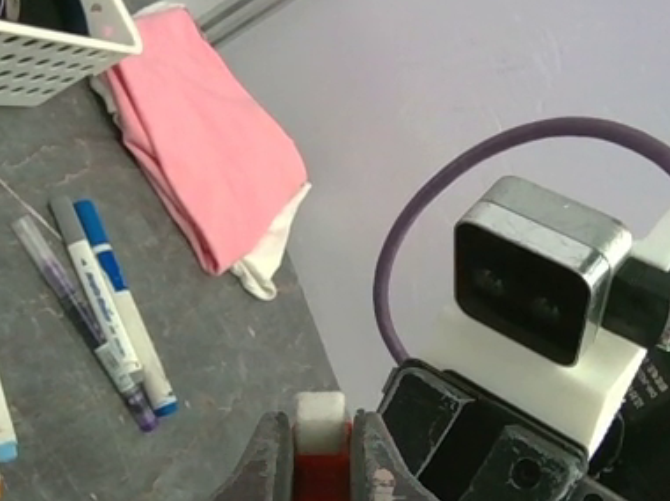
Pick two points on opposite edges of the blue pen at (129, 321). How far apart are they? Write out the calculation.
Actual span ≈ 14.2 cm
Edge pixels: (79, 201), (168, 414)
Apparent span = √((168 - 79)² + (414 - 201)²) = 231 px
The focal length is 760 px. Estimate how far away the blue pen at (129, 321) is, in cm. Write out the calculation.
Distance = focal length × actual span / apparent span = 760 × 14.2 / 231 = 46.7 cm
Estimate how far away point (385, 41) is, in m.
0.806
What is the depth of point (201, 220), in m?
0.588
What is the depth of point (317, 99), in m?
0.832
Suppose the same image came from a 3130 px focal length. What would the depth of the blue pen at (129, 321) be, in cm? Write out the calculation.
Distance = focal length × actual span / apparent span = 3130 × 14.2 / 231 = 192.4 cm
